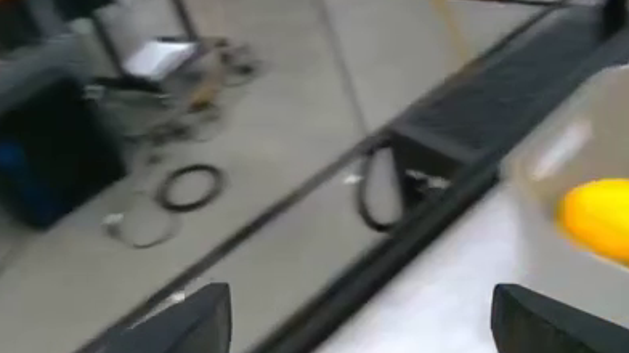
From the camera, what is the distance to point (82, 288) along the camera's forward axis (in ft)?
5.790

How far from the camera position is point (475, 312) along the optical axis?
301 mm

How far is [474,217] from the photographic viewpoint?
1.186 feet

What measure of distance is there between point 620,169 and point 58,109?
2.111 m

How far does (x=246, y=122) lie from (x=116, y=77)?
930mm

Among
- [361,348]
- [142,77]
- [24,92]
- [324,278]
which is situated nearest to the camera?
[361,348]

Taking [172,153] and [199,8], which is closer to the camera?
[172,153]

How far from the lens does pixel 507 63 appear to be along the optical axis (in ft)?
3.602

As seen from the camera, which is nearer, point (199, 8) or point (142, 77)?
point (142, 77)

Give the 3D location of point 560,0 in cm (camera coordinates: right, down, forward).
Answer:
(121.1, -85.7, 261.8)

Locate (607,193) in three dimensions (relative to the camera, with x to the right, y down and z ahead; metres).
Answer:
(0.158, 0.009, 0.279)

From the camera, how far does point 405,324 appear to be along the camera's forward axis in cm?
30.6

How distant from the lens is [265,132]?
2315 millimetres

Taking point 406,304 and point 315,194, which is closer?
point 406,304

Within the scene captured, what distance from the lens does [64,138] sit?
82.92 inches

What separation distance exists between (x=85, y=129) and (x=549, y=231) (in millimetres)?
2182

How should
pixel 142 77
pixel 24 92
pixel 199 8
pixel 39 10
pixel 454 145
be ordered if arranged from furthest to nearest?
1. pixel 199 8
2. pixel 142 77
3. pixel 39 10
4. pixel 24 92
5. pixel 454 145

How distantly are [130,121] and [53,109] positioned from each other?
2.179 ft

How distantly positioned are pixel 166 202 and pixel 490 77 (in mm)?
1401

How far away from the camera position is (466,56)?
239.8cm

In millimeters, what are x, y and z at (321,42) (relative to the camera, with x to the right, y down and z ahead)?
(41, -732, 2948)

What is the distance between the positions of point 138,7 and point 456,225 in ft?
13.968

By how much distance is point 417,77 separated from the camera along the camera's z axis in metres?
2.349
